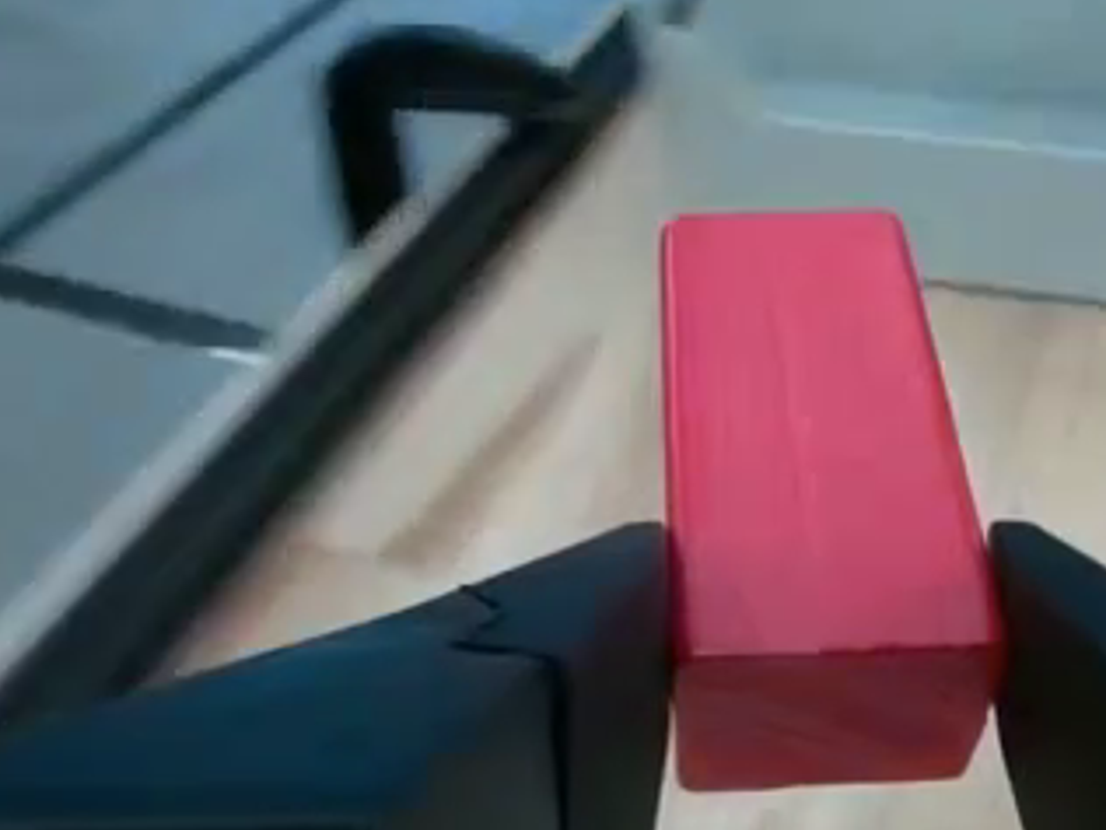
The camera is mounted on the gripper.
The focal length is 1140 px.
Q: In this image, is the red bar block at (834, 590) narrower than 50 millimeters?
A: Yep
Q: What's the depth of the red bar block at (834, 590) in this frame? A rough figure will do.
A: Estimated at 10 centimeters.
